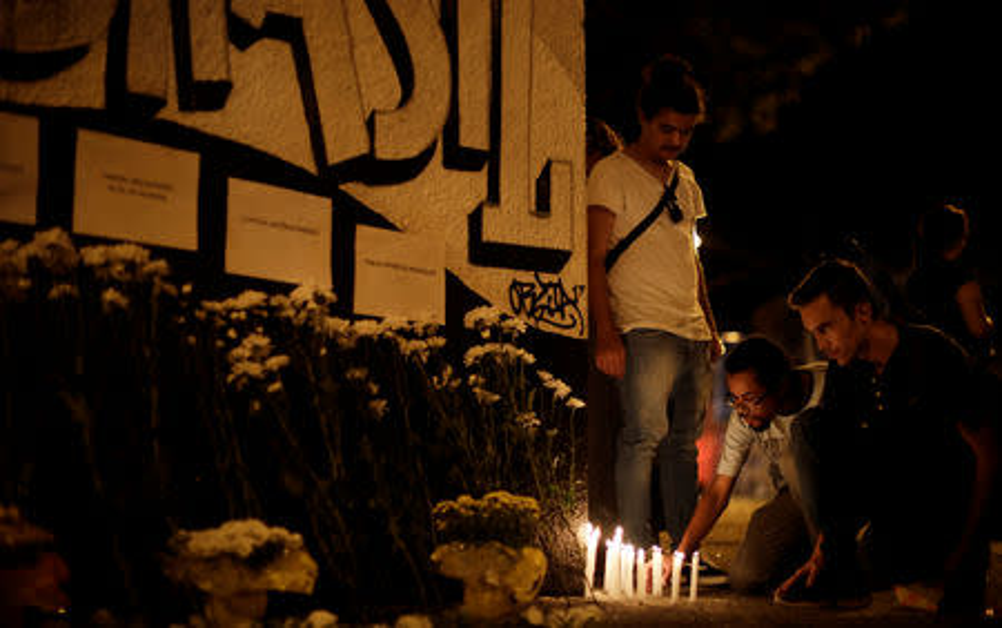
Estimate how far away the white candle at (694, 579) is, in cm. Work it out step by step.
Edge pixels: (694, 551), (694, 600)
True size: about 21.2 cm
Size in pixels = 600 - 551 = 49 px
Focal length: about 1050 px
Distance from the camera = focal length * true size / size in pixels = 1050 * 21.2 / 49 = 454.3 cm
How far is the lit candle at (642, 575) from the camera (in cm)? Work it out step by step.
Edge pixels: (642, 548), (642, 597)
True size: about 20.9 cm
Size in pixels = 597 - 548 = 49 px
Distance from the camera = focal length * true size / size in pixels = 1050 * 20.9 / 49 = 447.9 cm
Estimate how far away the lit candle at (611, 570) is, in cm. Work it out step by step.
Edge pixels: (610, 540), (611, 594)
True size: about 23.8 cm
Size in pixels = sqrt((611 - 610)^2 + (594 - 540)^2) = 54 px
Distance from the camera = focal length * true size / size in pixels = 1050 * 23.8 / 54 = 462.8 cm
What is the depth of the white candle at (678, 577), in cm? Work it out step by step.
Edge pixels: (678, 550), (674, 599)
True size: about 20.9 cm
Size in pixels = sqrt((678 - 674)^2 + (599 - 550)^2) = 49 px
Distance from the camera = focal length * true size / size in pixels = 1050 * 20.9 / 49 = 447.9 cm
